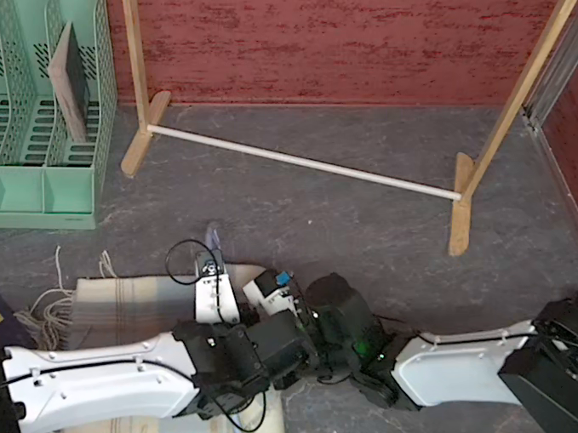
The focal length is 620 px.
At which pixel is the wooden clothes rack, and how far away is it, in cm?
(151, 105), 122.5 cm
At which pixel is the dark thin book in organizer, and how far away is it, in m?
(66, 72), 1.032 m
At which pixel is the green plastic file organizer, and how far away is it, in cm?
(18, 170), 101.3 cm
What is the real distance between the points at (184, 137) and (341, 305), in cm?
54.9
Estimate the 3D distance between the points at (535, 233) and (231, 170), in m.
0.535
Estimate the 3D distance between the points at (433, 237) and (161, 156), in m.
0.507
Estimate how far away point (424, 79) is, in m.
1.222
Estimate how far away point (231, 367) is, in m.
0.603
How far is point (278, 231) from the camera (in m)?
1.052
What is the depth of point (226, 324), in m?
0.734
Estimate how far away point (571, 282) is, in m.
0.999
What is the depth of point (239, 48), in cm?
116.7
